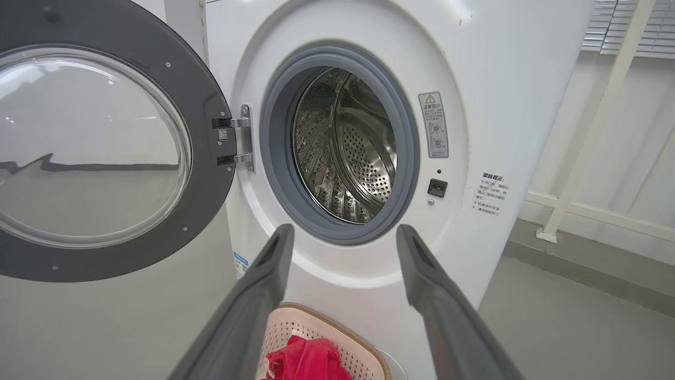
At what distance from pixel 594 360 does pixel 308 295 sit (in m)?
0.791

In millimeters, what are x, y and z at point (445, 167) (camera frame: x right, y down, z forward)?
(145, -54, 339)

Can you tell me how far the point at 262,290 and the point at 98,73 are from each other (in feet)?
1.617

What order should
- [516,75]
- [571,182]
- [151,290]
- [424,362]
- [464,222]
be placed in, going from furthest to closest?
[571,182], [151,290], [424,362], [464,222], [516,75]

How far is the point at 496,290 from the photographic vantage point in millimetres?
870

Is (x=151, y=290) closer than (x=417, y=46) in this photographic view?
No

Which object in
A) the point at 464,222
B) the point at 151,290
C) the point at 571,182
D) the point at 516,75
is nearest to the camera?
the point at 516,75

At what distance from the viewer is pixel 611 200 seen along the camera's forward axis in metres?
0.999

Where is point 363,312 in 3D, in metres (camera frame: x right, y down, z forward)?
(0.053, 0.195, 0.487)

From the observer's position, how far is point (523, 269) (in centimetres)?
99.7

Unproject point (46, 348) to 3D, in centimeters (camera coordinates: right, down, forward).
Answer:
(-67.6, 33.0, 57.0)

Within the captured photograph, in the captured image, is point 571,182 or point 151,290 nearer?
point 151,290

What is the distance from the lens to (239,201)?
63.4cm

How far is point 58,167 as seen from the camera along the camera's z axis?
38.3 centimetres

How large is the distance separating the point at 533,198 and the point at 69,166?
1.423 metres

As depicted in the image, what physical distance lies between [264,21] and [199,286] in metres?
0.741

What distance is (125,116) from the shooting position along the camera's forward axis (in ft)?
1.346

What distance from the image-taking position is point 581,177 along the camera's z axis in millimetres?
954

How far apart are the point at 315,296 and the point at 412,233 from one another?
19.86 inches

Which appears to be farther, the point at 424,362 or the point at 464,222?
the point at 424,362

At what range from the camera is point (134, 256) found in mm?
491

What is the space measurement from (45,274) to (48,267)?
0.015 metres

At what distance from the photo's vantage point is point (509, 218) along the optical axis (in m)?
0.296
